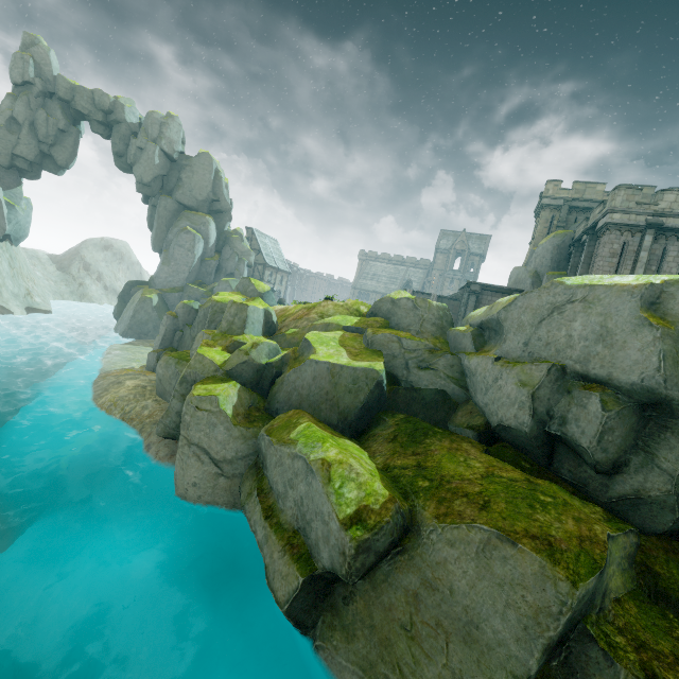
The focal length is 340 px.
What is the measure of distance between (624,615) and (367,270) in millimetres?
71728

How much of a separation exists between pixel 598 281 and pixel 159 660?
1687 centimetres

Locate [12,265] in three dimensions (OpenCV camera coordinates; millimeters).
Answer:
(-39798, -8966, 41281)

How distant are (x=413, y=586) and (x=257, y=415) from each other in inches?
342

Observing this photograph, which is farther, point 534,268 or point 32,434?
point 534,268

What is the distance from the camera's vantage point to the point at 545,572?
654 centimetres

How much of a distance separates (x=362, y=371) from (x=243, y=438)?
5271 millimetres

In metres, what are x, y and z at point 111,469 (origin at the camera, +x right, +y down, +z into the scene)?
(-10.81, 6.17, 16.12)

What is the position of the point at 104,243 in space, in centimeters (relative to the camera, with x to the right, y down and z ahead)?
(-4923, -2012, 7112)

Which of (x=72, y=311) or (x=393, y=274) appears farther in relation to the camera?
(x=393, y=274)

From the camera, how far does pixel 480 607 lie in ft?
22.5

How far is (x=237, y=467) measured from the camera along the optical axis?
12992 millimetres

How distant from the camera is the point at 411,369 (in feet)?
51.6

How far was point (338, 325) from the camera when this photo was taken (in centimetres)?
1856

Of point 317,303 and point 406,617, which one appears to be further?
point 317,303

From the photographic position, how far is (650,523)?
8.85m

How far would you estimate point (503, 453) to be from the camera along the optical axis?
11281mm

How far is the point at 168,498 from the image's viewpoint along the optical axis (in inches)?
542

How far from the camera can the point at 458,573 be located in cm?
732

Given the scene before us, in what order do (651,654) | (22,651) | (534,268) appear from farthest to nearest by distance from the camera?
(534,268) → (22,651) → (651,654)

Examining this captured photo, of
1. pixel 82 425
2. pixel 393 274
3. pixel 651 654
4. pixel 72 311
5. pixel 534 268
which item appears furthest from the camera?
pixel 393 274

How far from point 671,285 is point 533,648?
9.21m

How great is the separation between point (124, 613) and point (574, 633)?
12.0 meters
